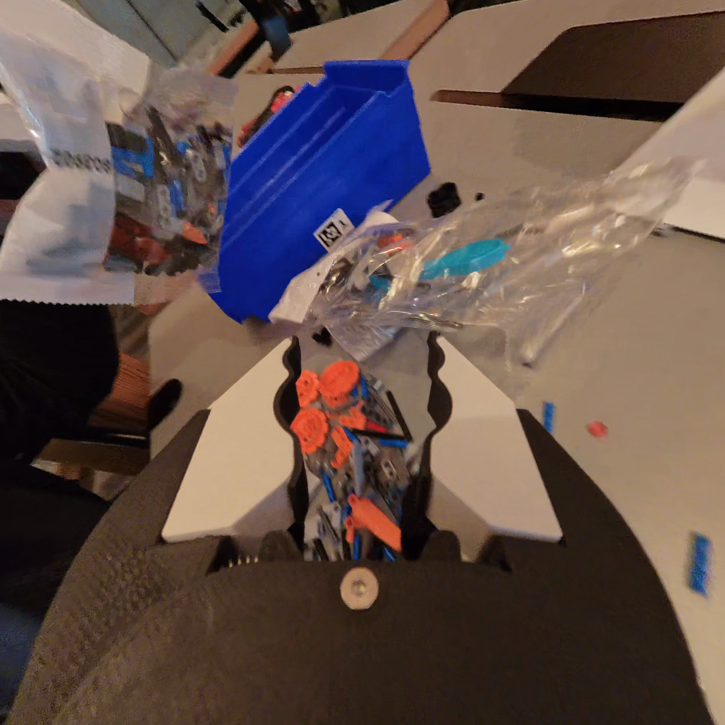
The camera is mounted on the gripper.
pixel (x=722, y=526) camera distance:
14 cm
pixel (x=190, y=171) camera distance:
18 cm
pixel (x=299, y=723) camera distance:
4 cm
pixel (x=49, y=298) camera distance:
16 cm
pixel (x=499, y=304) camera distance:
18 cm
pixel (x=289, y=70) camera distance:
86 cm
